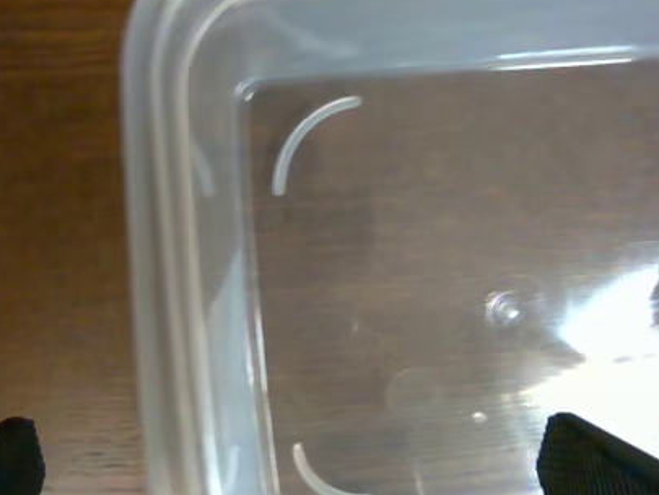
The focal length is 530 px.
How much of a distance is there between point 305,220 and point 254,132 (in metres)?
0.03

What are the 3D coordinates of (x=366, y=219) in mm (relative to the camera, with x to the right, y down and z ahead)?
(12, -9, 175)

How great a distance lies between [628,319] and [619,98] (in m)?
0.08

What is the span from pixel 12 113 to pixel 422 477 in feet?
0.62

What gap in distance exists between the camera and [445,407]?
0.20 m

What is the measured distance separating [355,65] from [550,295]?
0.341 feet

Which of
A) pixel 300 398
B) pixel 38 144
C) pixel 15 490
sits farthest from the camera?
pixel 300 398

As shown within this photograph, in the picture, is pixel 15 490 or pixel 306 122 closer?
pixel 15 490

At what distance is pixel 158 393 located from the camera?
17.9 centimetres

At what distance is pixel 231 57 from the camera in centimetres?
15.8

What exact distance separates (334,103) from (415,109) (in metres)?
0.03

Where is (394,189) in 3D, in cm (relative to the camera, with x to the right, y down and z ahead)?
(2.1, -1.9, 17.5)

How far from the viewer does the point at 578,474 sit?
0.09 m

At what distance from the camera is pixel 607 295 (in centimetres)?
19.3

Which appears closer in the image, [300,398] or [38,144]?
[38,144]

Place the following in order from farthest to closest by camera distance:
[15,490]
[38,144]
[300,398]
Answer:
[300,398] > [38,144] > [15,490]

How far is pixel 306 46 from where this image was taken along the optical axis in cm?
16.0

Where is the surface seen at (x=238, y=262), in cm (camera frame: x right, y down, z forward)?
(-3.0, 0.5, 17.3)

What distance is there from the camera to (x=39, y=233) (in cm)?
16.2

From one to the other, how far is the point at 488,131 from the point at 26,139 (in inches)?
5.71

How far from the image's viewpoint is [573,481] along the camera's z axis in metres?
0.09

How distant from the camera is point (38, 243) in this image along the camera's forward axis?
163 millimetres

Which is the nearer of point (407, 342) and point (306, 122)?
point (306, 122)
